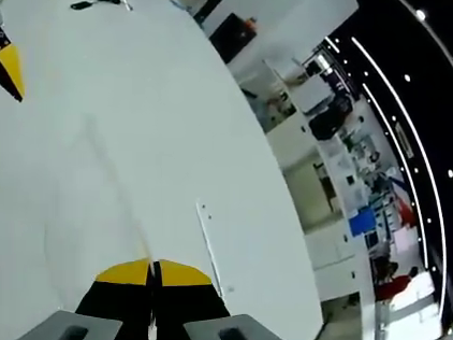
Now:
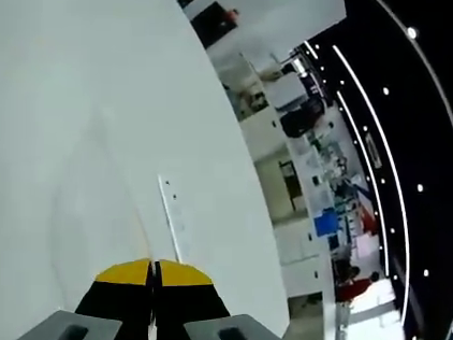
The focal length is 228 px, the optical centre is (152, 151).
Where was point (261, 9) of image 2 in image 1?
[276, 13]
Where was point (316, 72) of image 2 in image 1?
[340, 67]
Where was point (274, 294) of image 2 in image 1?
[307, 299]
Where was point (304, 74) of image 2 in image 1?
[329, 70]
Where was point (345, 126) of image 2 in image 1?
[374, 118]
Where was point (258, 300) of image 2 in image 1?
[290, 304]
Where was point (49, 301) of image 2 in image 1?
hidden
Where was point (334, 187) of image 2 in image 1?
[370, 183]
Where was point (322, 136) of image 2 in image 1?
[354, 131]
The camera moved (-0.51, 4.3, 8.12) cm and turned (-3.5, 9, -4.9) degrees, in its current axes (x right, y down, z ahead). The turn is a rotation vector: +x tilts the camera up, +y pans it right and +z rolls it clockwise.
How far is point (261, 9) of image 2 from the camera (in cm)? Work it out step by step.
In image 1: (276, 13)
Lens distortion: too large to triangulate
Depth by eye ≈ 214.0 cm
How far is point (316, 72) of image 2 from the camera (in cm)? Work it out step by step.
In image 1: (340, 67)
Lens distortion: too large to triangulate
Depth by eye ≈ 446.4 cm
